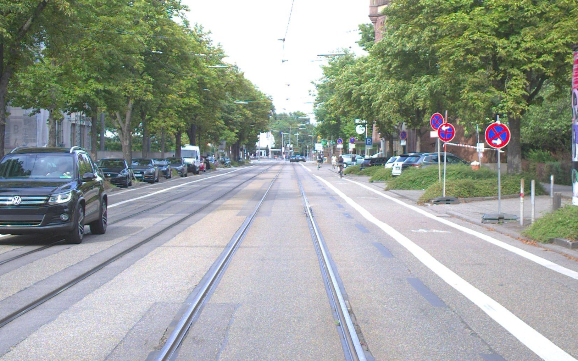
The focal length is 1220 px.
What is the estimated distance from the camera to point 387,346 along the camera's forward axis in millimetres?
9695

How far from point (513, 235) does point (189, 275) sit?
36.3 ft

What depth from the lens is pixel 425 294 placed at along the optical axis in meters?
13.5

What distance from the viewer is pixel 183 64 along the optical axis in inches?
2988

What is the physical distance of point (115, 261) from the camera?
17.2 meters

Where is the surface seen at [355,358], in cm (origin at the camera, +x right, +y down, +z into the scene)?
(50, 131, 902)

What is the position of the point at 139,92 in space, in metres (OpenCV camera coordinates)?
(-7.70, -4.52, 62.68)

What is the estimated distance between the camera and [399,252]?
19145mm

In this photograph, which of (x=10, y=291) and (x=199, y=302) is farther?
(x=10, y=291)

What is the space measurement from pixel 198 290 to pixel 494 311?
338cm

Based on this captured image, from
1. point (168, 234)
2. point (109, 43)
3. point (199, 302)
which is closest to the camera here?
point (199, 302)

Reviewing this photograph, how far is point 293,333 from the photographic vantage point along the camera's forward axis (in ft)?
34.0

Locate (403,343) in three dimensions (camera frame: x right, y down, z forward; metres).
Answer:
(0.93, 1.31, 9.85)

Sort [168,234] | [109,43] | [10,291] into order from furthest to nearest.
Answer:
[109,43] → [168,234] → [10,291]

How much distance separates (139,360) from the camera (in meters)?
9.08

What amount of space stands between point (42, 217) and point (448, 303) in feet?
32.7

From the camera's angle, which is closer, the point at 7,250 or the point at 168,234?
the point at 7,250

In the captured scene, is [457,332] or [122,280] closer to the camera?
[457,332]

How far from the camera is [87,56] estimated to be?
4645 centimetres

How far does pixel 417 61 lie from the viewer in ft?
230

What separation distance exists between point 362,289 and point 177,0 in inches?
2049

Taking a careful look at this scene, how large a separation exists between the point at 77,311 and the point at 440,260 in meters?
7.71

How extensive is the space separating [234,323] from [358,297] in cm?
244
